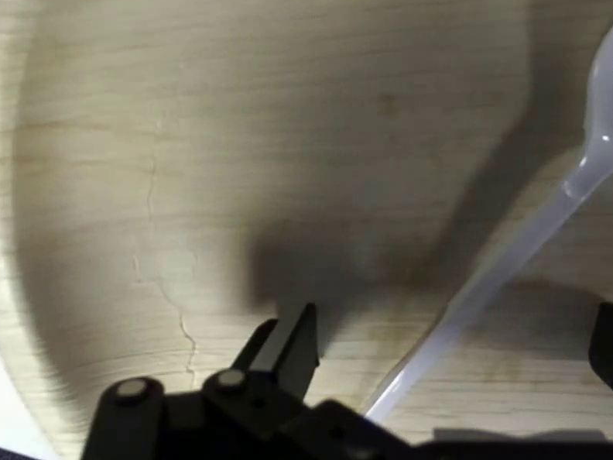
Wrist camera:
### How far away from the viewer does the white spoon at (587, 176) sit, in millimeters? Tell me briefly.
Maybe 138 millimetres.

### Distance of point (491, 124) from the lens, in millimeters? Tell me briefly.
Roughly 139 millimetres from the viewpoint.

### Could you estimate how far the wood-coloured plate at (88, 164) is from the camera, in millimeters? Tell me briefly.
152 millimetres, roughly.

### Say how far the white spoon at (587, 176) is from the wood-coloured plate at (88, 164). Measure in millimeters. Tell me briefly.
About 136 millimetres.

